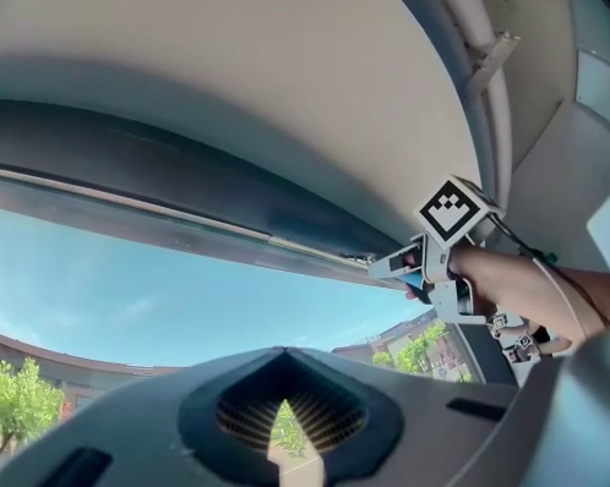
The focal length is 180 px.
Of the surface at (267, 148) and the surface at (272, 92), is the latter farther from the camera?
A. No B. Yes
A. No

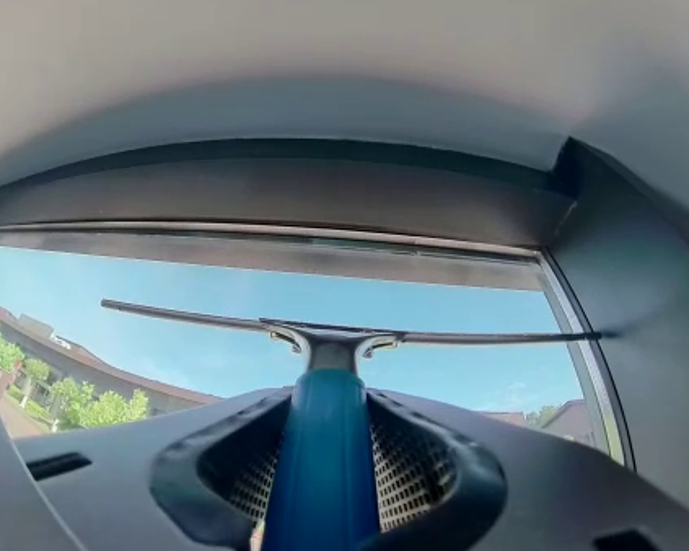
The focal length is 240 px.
Of the surface at (346, 445) and the surface at (165, 72), is the latter farther from the camera?
A. Yes B. No
A. Yes

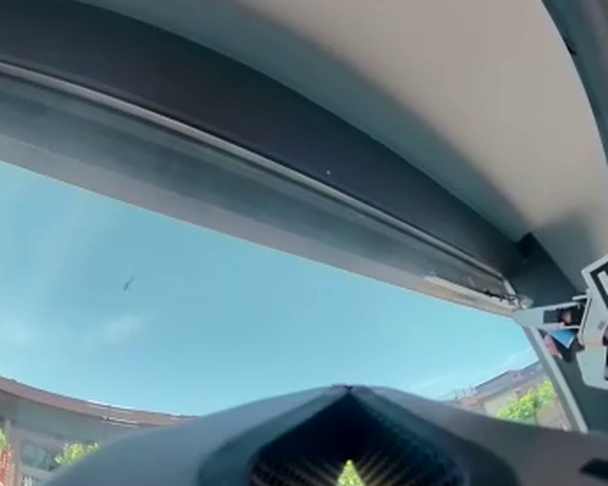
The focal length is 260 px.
Of the surface at (392, 37) and the surface at (531, 286), is the latter farther from the camera?
A. No B. Yes
B. Yes

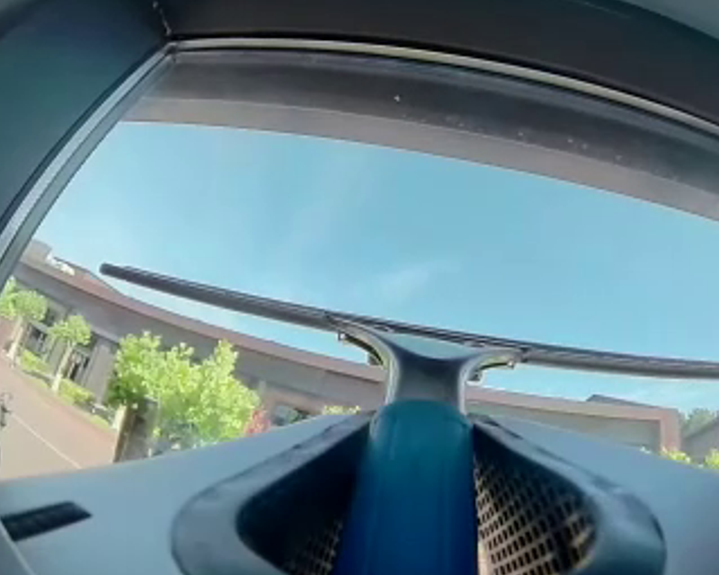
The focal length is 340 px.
Of the surface at (321, 519) and the surface at (657, 7), is the latter farther from the camera?
A. Yes B. No
A. Yes

